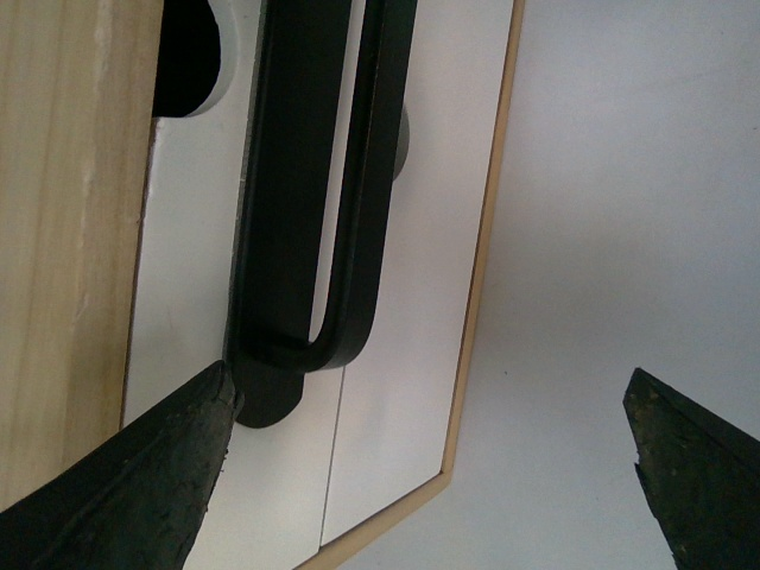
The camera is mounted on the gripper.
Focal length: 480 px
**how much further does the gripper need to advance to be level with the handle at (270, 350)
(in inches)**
1.1

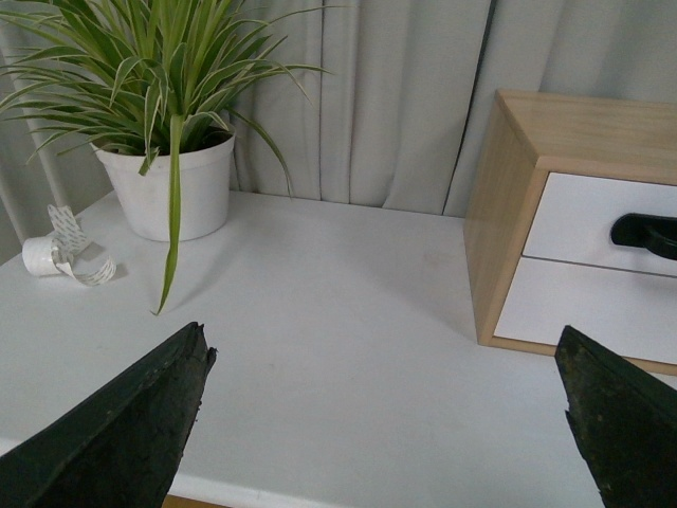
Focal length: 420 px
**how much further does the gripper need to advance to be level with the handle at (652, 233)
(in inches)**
8.4

